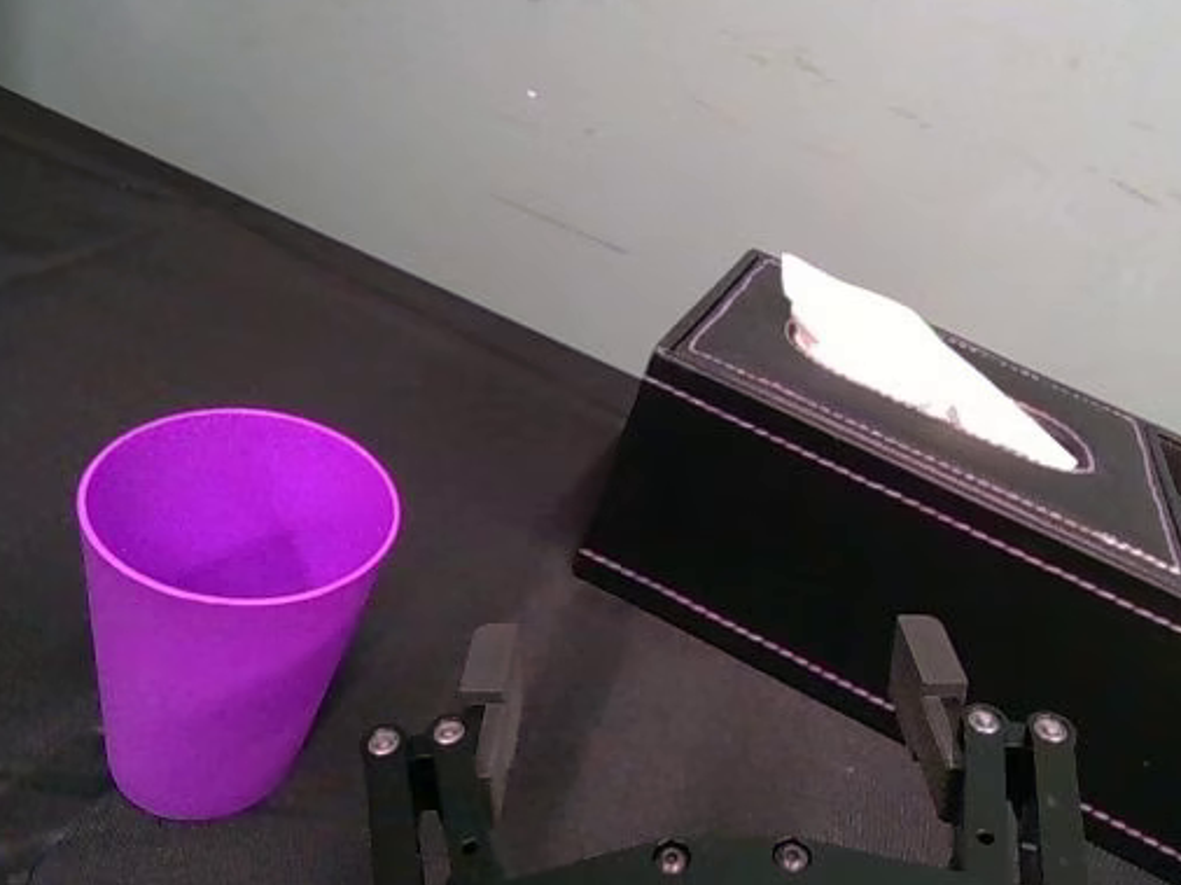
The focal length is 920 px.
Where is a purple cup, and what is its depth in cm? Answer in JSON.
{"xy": [232, 603], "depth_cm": 17.0}
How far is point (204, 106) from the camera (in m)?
0.803
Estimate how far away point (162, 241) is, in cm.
43.1
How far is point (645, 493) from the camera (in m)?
0.304
